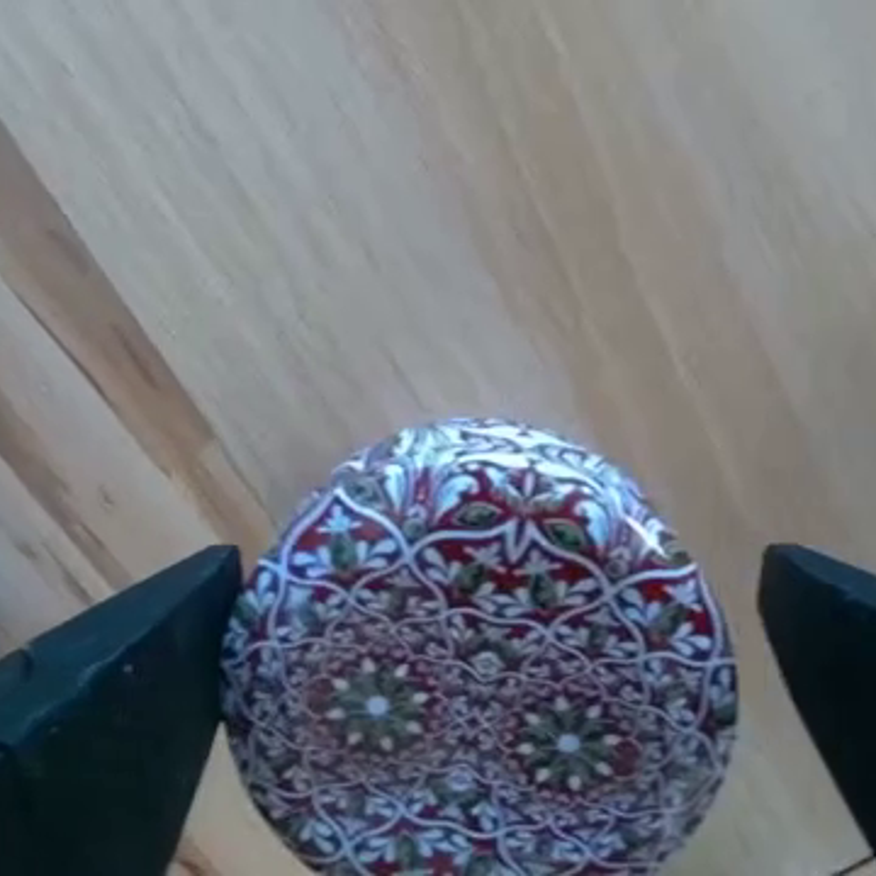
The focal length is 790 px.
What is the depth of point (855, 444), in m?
0.120
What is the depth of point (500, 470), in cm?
8.8
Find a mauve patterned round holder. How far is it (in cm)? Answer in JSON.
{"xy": [480, 667], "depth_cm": 8.9}
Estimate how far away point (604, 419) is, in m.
0.121
